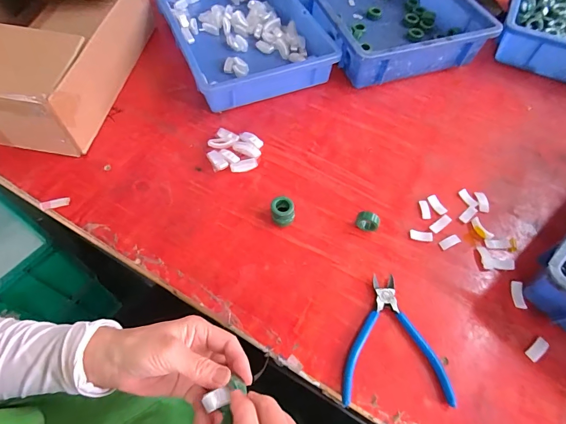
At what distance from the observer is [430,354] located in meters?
0.40

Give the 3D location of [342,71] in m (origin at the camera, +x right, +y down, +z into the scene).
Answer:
(0.109, -0.257, 0.642)

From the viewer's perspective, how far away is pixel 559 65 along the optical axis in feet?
2.11

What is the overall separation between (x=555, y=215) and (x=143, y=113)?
649 mm

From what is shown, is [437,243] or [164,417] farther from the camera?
[437,243]

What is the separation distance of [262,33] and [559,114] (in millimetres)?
556

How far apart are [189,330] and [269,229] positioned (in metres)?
0.18

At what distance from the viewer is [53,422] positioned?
14.35 inches

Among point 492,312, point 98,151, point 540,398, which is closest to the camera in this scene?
point 540,398

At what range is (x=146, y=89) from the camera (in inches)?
24.00

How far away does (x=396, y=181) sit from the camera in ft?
1.73

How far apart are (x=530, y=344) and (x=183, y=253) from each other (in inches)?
17.00

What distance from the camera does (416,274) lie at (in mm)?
455

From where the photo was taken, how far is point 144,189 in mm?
500

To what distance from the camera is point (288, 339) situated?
40.3 centimetres

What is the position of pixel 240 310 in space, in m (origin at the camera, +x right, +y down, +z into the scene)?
(-0.051, 0.117, 0.418)

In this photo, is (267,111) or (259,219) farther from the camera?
(267,111)

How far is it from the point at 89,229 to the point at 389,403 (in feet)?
1.39

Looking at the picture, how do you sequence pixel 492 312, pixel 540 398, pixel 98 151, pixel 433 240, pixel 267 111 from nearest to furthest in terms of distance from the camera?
1. pixel 540 398
2. pixel 492 312
3. pixel 433 240
4. pixel 98 151
5. pixel 267 111

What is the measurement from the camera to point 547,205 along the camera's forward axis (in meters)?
0.52

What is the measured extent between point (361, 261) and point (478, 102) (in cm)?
39.0

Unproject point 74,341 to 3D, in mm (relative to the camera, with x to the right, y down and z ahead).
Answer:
(-189, 117, 319)

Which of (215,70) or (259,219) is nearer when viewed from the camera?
(259,219)
